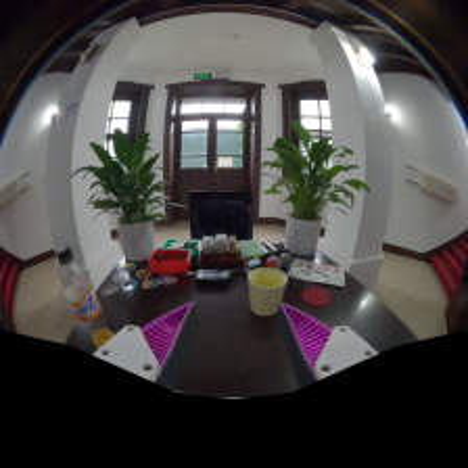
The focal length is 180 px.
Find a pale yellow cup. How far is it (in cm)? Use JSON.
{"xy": [266, 291], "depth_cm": 38.0}
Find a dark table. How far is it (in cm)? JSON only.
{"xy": [220, 345], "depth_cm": 32.7}
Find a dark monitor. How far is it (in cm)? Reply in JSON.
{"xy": [220, 216], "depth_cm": 114.6}
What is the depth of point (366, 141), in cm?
92.7
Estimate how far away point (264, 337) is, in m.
0.35
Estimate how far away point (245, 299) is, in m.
0.48
